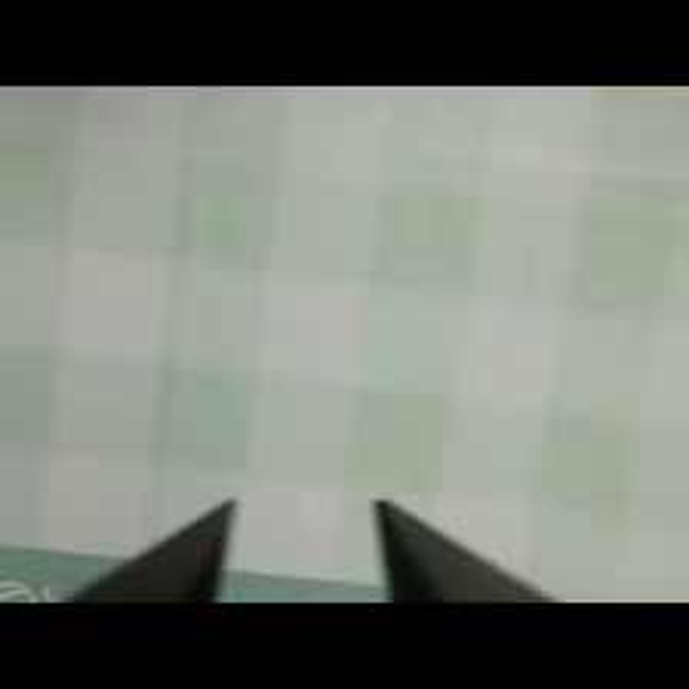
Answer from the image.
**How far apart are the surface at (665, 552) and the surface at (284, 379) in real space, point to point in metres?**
approx. 0.18 meters

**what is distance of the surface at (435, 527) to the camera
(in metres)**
approx. 0.31 meters

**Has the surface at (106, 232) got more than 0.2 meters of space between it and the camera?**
yes

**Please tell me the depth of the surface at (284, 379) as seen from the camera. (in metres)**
approx. 0.30 meters

